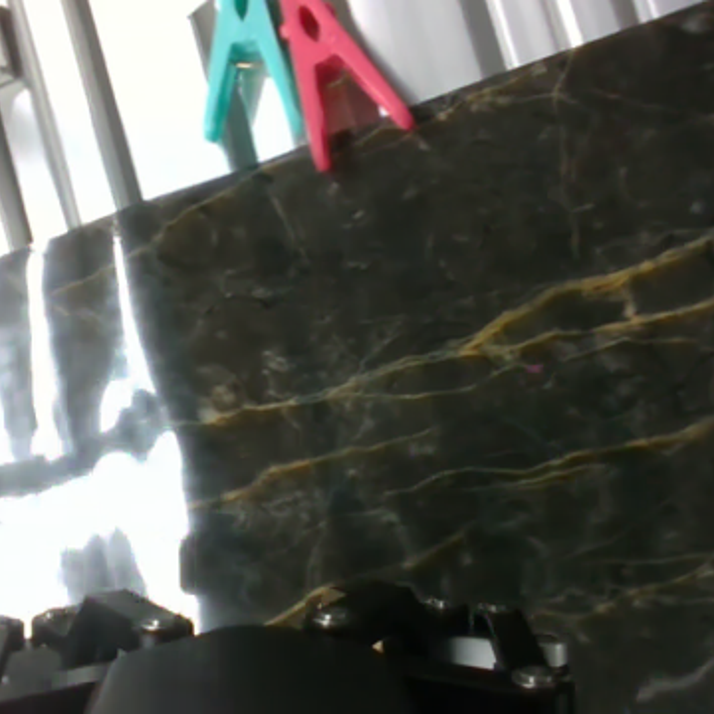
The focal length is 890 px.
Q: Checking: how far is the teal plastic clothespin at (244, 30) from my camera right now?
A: Approximately 26.6 cm
